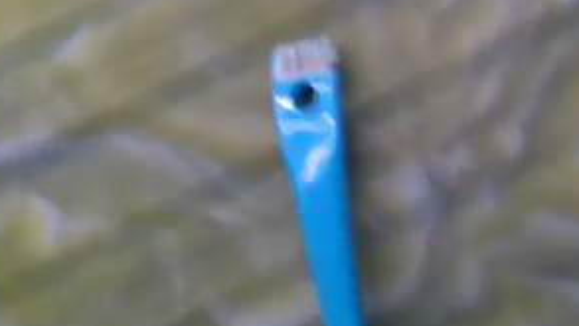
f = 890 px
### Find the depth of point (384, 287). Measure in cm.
32.2 centimetres

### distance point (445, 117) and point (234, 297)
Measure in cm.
10.3 centimetres

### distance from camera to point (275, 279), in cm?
33.2 centimetres

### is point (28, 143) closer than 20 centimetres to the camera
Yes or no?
no

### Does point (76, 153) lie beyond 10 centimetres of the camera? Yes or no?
yes

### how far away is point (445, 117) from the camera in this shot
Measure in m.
0.311 metres

